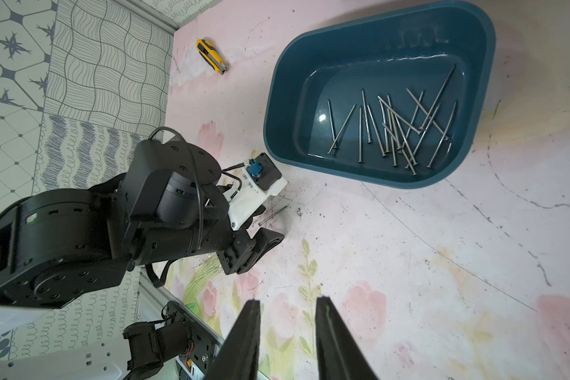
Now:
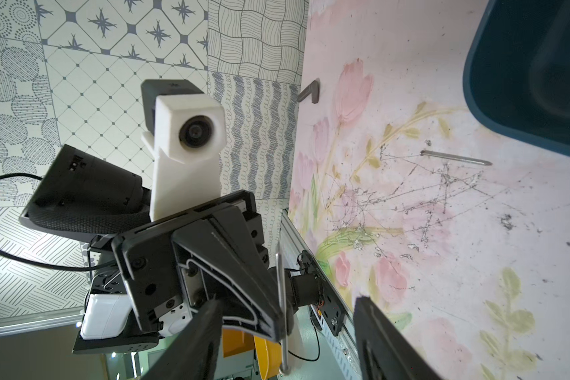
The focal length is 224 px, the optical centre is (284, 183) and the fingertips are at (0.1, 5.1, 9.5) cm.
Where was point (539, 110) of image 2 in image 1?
[298, 153]
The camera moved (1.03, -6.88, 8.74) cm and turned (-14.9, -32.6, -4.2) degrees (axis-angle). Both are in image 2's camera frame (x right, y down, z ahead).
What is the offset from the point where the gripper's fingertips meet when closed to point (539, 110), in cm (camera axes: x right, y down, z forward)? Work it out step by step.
Same point in image 1: (298, 153)
Lens distortion: small
With the camera's turn undone = (298, 153) rotated by (14.9, 32.6, 4.2) degrees = (463, 79)
Parallax in x = 463 - 539 = -76 px
Pixels from centre = 463 - 284 = 179 px
Depth = (focal length * move right - pixels from centre * move ahead) / parallax = (224 * 1.03 - 179 * 8.74) / (-76) = (230.72 - 1564.46) / (-76) = -1333.74 / (-76) = 17.5 cm
Right of the camera: about 19.9 cm
Down from the camera: about -5.3 cm
Offset = (right, down, depth) - fingertips = (19.9, -5.3, 17.5) - (0.1, 5.1, 9.5) = (19.8, -10.4, 8.0) cm
Would the fingertips close on that exact spot? no
